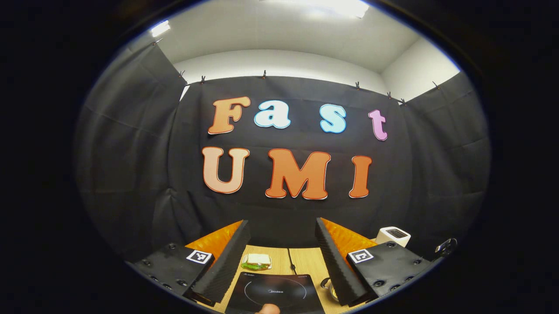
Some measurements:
Report the depth value at the surface at x=339, y=112.
33.4 inches

What depth would a depth sensor at the camera report for the surface at x=253, y=259?
19.3 inches

Camera-to-surface at x=170, y=160 range?
28.8 inches

What's the z-distance of the surface at x=361, y=181 from the camera?
28.7 inches

Judge whether the surface at x=271, y=164 lies more than 16 inches away from the camera. (Y/N)
Y

